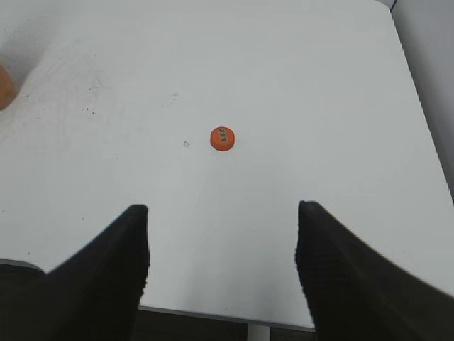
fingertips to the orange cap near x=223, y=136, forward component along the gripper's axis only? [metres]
0.288 m
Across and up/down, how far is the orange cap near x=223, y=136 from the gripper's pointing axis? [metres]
0.003 m right, 0.076 m down
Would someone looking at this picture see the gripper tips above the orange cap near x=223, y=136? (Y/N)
N
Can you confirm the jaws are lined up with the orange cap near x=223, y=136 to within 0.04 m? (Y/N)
N
